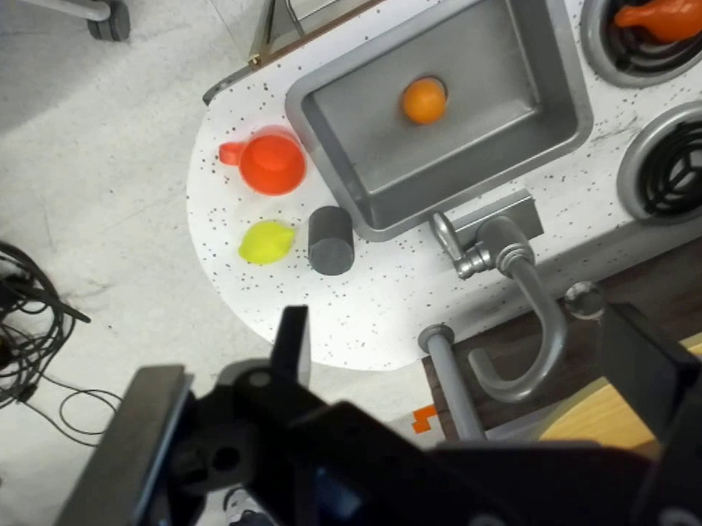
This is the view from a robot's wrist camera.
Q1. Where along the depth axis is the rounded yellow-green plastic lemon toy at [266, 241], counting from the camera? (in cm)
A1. The camera is 52.5 centimetres from the rounded yellow-green plastic lemon toy at [266, 241].

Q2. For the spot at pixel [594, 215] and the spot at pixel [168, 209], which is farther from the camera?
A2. The spot at pixel [168, 209].

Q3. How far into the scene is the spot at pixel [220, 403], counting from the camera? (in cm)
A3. Around 11.2 centimetres.

